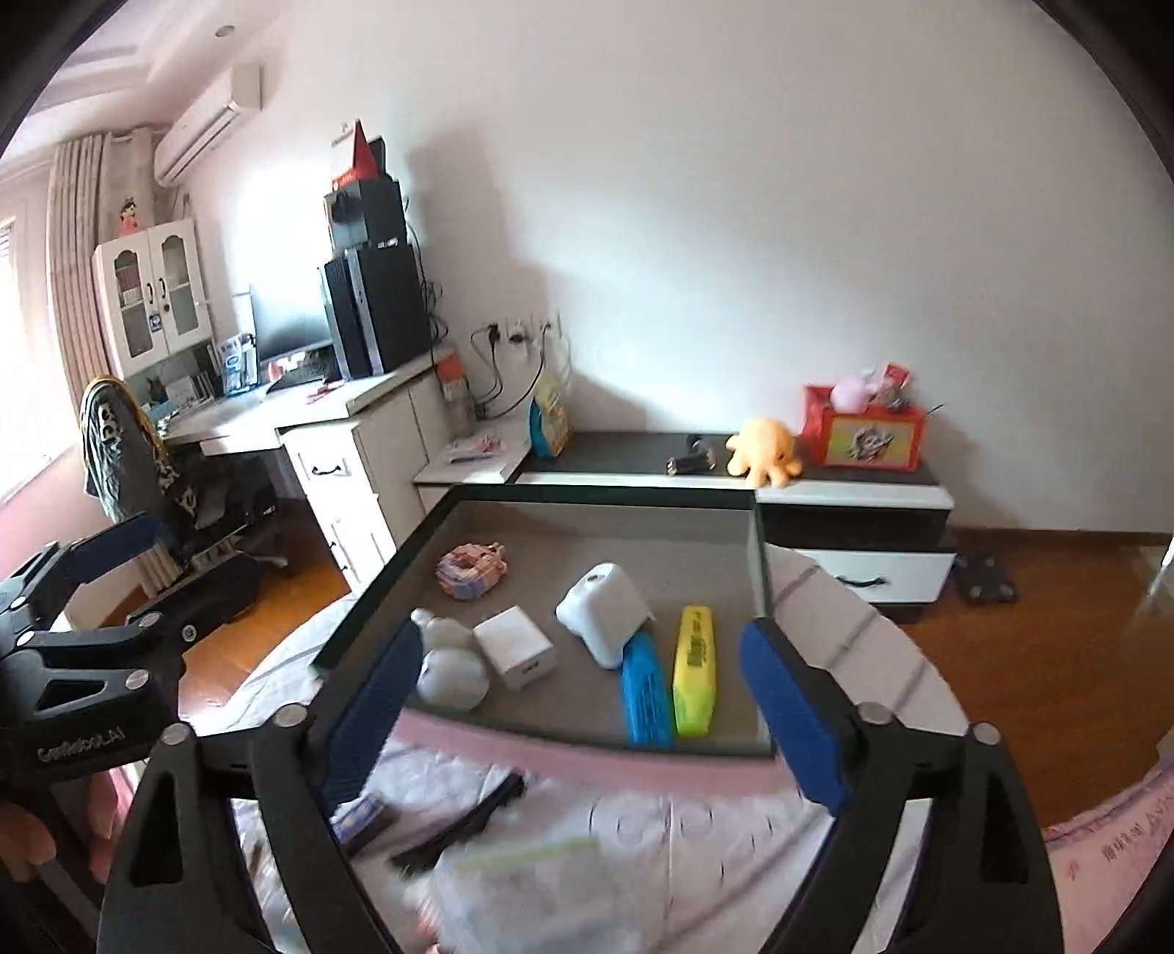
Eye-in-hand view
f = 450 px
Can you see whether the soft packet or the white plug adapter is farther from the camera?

the white plug adapter

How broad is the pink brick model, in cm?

~6.0cm

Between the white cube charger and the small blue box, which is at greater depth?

the white cube charger

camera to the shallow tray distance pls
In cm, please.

~30.7cm

